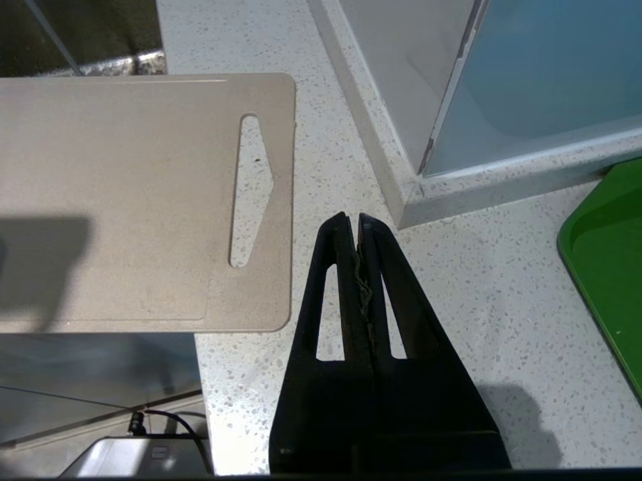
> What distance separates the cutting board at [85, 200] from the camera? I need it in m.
0.357 meters.
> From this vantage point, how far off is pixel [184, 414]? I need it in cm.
105.5 centimeters.
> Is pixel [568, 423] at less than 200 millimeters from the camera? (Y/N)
N.
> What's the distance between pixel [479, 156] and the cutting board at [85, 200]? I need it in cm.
31.7 centimeters.
